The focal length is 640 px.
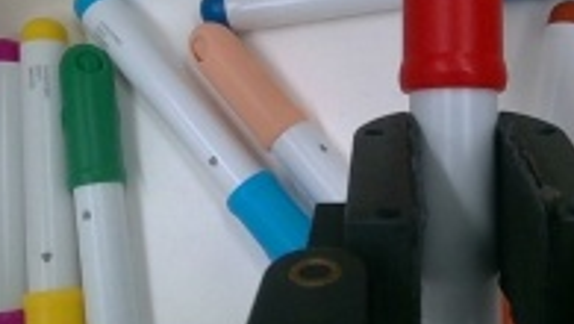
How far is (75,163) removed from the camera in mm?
209

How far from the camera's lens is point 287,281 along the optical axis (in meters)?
0.069

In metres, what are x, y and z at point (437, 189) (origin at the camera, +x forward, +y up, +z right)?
(0.091, -0.004, 0.022)

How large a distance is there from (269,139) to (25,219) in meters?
0.078

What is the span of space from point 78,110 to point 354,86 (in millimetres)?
87

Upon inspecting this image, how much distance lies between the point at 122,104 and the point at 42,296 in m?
0.063

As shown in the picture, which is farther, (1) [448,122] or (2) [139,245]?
(2) [139,245]

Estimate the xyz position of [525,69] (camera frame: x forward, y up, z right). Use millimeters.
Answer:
(204, 31, 80)

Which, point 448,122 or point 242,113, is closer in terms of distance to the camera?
point 448,122

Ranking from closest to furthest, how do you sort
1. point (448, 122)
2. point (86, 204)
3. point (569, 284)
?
point (569, 284), point (448, 122), point (86, 204)

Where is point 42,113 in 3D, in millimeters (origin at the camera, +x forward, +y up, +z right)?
(215, 16, -75)

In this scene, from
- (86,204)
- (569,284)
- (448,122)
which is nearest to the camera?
(569,284)

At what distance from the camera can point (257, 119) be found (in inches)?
8.00

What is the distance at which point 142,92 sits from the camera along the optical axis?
0.216 m

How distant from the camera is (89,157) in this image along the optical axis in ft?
0.681

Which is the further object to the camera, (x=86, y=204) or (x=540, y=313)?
(x=86, y=204)

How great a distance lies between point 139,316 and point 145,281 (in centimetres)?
1.2

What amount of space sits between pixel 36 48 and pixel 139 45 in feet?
0.109

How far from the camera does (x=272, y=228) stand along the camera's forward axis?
19.5 cm

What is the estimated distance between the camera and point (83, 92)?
0.211m

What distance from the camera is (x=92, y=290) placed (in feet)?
0.664

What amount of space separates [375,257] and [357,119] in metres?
0.145

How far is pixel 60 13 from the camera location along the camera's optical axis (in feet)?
0.746
